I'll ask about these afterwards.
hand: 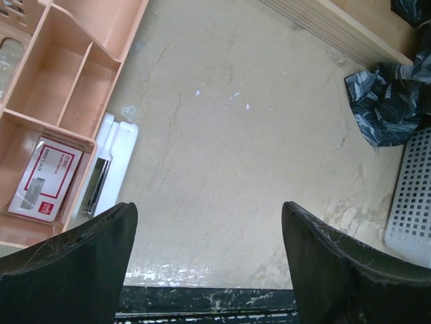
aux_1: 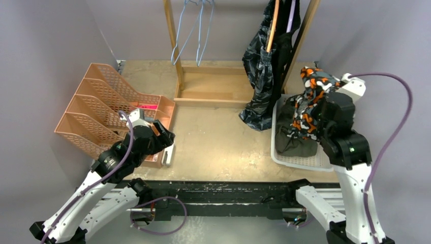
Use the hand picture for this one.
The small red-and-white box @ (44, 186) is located 192 mm from the end effector's fingertips.
